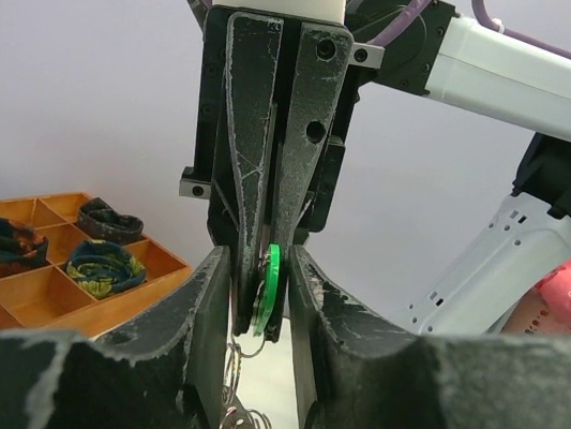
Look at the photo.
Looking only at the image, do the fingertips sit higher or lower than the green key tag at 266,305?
Higher.

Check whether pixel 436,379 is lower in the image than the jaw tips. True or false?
True.

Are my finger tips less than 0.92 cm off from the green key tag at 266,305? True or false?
False.

